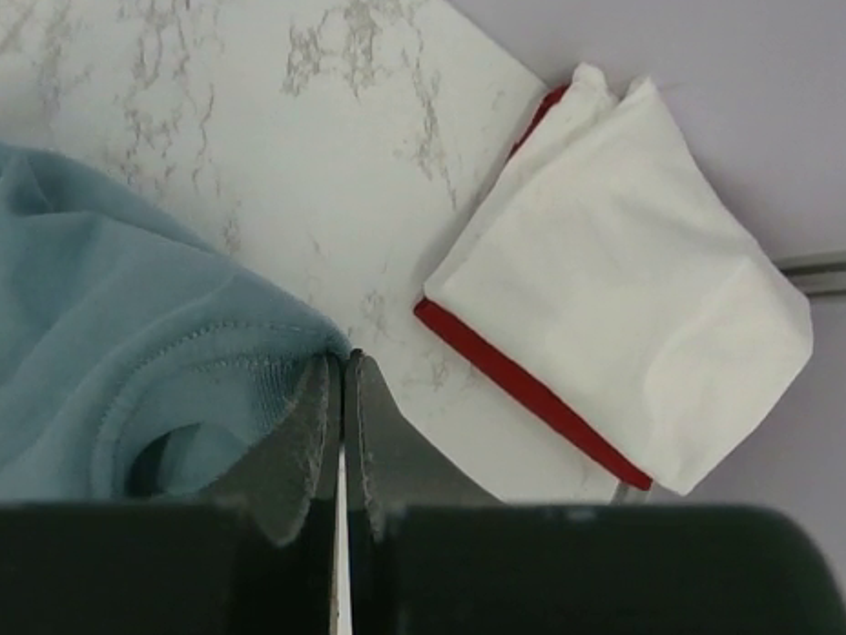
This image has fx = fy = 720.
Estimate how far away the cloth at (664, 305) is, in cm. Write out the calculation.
Actual span: about 23.6 cm
Endpoints: (501, 173), (778, 397)
Apparent span = sqrt((778 - 501)^2 + (397 - 173)^2) = 356 px
Distance = focal length * actual span / apparent span = 720 * 23.6 / 356 = 47.7 cm
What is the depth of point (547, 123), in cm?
50.4
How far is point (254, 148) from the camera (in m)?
0.457
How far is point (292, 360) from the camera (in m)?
0.161
